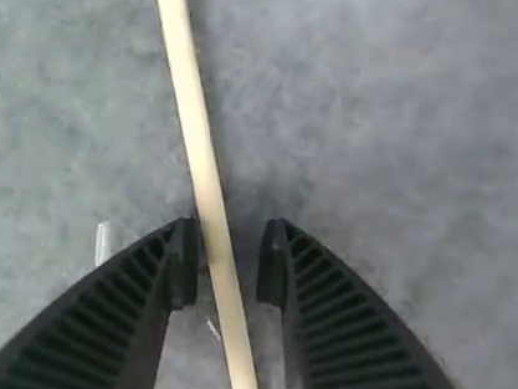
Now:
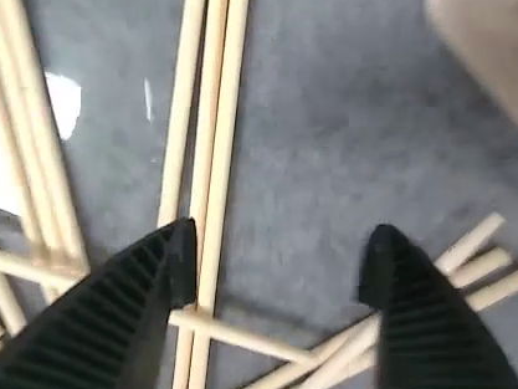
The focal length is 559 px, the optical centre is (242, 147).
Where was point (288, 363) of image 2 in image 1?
out of view
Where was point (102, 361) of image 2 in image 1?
on the gripper
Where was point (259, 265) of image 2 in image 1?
out of view
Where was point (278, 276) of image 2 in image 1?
out of view
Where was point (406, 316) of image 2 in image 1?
on the gripper
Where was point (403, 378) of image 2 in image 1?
on the gripper
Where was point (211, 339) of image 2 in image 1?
out of view
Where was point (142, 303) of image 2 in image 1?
on the gripper
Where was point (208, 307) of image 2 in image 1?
out of view
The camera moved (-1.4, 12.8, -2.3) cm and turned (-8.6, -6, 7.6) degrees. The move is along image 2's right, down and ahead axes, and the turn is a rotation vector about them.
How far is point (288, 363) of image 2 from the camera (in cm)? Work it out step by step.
Match in image 1: out of view, so can't triangulate
Estimated depth ≈ 20.1 cm
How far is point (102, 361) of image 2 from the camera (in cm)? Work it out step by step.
Match in image 1: it moves with the camera, so can't triangulate
Estimated depth ≈ 8.8 cm
